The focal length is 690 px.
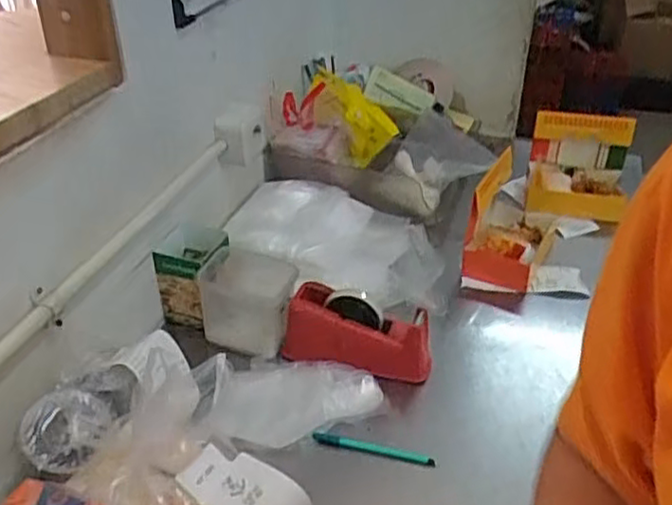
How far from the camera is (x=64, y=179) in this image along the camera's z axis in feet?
2.709

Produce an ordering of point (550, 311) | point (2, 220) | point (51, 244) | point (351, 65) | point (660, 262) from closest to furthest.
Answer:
point (660, 262), point (2, 220), point (51, 244), point (550, 311), point (351, 65)

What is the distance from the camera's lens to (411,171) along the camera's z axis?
1.271 m

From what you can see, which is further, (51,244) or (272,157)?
(272,157)

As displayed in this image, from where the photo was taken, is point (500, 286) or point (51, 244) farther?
point (500, 286)

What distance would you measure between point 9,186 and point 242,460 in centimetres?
37.0

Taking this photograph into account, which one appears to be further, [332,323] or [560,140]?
[560,140]

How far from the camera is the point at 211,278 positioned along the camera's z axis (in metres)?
0.941

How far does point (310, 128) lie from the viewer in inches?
48.50

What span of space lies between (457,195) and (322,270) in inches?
13.20

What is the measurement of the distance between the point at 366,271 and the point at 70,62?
52.0cm

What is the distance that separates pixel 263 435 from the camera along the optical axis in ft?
2.766

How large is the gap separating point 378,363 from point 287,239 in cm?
27.7

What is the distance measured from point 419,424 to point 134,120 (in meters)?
0.597

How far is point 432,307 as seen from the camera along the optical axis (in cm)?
96.4

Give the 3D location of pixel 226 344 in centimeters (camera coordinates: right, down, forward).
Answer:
(-15.2, 12.7, 96.1)

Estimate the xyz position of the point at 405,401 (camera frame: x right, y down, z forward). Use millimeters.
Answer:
(91, 195, 907)

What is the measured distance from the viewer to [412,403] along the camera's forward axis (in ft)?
2.966

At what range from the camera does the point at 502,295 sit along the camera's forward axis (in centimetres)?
106.9

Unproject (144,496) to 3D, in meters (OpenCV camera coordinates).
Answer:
(-0.188, 0.240, 0.683)

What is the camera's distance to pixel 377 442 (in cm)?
84.3

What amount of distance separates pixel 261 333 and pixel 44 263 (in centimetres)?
29.5

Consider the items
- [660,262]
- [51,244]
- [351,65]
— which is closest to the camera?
[660,262]
